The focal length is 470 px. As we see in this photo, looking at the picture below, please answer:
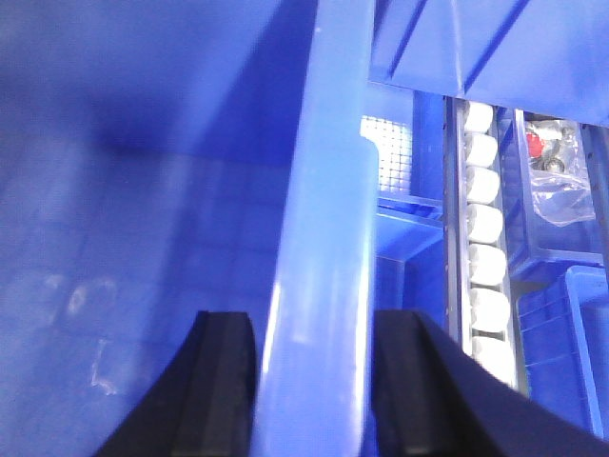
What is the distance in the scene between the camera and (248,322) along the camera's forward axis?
0.341ft

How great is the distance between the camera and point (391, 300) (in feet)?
2.77

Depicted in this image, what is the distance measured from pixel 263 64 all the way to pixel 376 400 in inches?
7.27

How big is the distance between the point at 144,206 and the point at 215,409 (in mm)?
239

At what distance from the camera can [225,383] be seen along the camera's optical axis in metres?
0.09

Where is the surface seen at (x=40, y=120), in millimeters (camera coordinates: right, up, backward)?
(-164, 57, -297)

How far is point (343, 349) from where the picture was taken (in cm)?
9.8

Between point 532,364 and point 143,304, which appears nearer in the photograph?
point 143,304

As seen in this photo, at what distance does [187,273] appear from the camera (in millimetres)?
279

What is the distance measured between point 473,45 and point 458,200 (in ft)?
0.39

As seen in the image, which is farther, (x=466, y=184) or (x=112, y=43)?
(x=466, y=184)

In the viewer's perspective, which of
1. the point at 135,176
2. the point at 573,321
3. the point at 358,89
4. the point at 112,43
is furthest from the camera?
the point at 573,321

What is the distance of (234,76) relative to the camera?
9.67 inches

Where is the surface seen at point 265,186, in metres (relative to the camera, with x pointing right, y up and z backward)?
(-0.025, 0.017, -0.311)

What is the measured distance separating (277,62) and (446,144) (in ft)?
0.78

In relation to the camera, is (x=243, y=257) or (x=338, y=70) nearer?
(x=338, y=70)

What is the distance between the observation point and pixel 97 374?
0.25 m

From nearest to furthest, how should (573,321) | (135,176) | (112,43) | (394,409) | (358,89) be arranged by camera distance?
(394,409) < (358,89) < (112,43) < (135,176) < (573,321)

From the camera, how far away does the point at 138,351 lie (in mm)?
258

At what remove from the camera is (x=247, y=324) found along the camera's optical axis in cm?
10.3

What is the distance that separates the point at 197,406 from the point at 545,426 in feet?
0.18

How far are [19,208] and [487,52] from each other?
34.3cm

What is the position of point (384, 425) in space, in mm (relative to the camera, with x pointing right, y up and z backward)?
(15, -39, -87)
